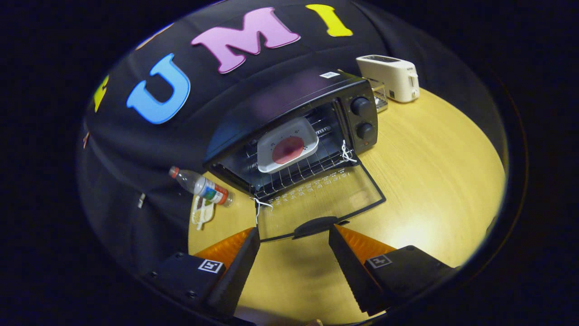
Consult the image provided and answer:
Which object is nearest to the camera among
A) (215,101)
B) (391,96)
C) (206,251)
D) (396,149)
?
(206,251)

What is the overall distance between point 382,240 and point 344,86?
0.30 m

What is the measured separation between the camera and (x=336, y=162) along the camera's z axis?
0.891ft

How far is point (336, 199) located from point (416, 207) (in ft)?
0.56

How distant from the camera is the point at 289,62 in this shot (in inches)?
17.71

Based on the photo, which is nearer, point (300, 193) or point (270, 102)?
point (270, 102)

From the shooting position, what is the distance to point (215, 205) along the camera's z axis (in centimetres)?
45.5

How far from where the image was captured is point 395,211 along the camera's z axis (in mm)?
220

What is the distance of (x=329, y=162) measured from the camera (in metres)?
0.28

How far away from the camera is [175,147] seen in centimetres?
53.3

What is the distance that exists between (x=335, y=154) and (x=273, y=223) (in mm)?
222

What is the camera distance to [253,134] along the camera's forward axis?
0.705 ft

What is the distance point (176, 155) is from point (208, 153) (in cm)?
51.9

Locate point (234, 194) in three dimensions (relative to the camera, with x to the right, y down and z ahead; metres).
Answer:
(-0.184, 0.093, 0.431)

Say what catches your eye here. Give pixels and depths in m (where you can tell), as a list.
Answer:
- black toaster oven (290, 113): 0.201 m
- plastic water bottle (202, 187)
- white toaster (389, 77): 0.280 m
- wooden table (429, 172)
- white tray (273, 140)

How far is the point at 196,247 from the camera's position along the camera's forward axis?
0.39m

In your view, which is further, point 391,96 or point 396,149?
point 391,96

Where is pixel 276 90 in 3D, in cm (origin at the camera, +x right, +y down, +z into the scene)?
(-3.7, -19.8, 28.5)
